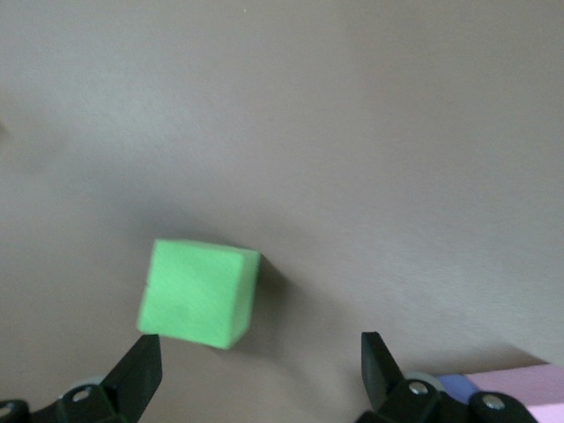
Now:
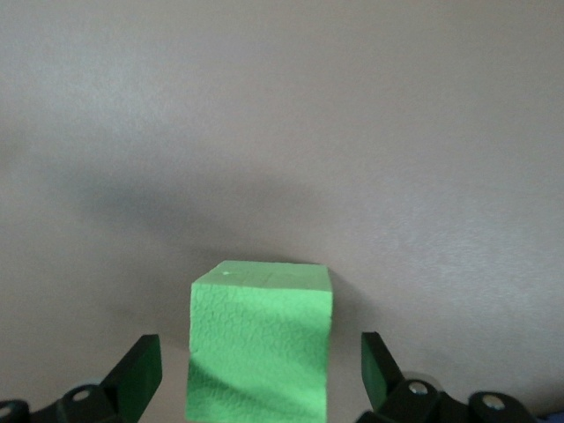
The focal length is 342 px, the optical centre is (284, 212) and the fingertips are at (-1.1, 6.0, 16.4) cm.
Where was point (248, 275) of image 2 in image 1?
[198, 246]
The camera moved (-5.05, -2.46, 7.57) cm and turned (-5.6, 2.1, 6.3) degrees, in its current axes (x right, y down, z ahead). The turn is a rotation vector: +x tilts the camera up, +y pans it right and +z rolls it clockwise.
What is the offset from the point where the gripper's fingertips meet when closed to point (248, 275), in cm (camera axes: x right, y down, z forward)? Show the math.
Same point in image 1: (198, 246)
Lens distortion: small
Corrected for the turn = (198, 246) rotated by (5.6, -2.1, -6.3) degrees = (188, 223)
Disparity in x = 188 - 248 = -60 px
Pixels from centre = 188 - 284 = -96 px
Depth = (focal length * move right - pixels from centre * move ahead) / disparity = (342 * (-5.05) - (-96) * 7.57) / (-60) = (-1727.1 - (-726.72)) / (-60) = -1000.38 / (-60) = 16.7 cm
Right of the camera = (x - centre x) * depth / focal length = (248 - 284) * 16.7 / 342 = -1.8 cm
Down from the camera = (y - centre y) * depth / focal length = (275 - 212) * 16.7 / 342 = 3.1 cm
Offset = (right, down, depth) - fingertips = (-1.8, 3.1, 16.7) - (-1.1, 6.0, 16.4) = (-0.7, -2.9, 0.3) cm
Between the fingers? no
